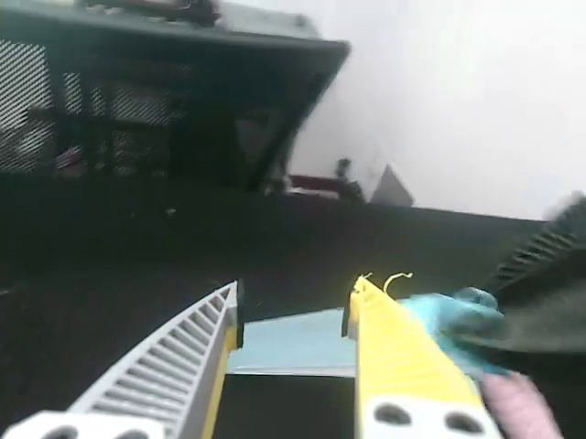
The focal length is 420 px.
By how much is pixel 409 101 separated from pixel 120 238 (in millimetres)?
1041

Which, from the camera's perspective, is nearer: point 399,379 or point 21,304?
point 399,379

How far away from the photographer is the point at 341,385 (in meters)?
0.354

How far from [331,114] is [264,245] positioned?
3.637 ft

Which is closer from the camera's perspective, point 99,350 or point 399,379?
point 399,379

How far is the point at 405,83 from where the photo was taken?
4.154 ft

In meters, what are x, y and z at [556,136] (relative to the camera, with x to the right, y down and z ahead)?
(0.547, -0.155, 0.836)

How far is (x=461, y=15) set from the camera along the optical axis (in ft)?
3.431

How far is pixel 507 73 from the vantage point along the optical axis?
3.091 ft

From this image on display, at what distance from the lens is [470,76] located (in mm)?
1042

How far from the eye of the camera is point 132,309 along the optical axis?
0.379m

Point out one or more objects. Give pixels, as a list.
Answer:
- pouch (293, 343)

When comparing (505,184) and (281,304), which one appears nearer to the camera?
(281,304)

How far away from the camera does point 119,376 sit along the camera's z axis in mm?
85

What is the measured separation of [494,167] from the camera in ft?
3.179

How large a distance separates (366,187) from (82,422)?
1.463 meters

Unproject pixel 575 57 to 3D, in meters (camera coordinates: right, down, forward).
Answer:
(0.565, -0.303, 0.800)

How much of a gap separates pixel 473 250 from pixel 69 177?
20.37 inches
